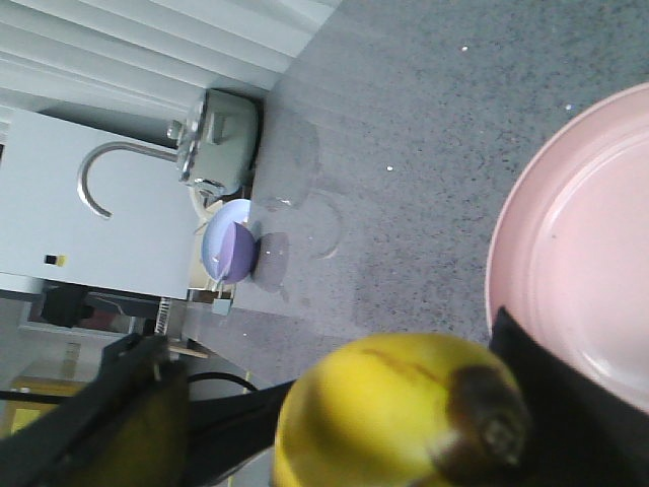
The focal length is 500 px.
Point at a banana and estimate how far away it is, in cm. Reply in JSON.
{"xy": [400, 410], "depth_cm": 8.2}
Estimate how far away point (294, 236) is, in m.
0.821
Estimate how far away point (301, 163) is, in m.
0.865
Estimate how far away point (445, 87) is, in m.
0.493
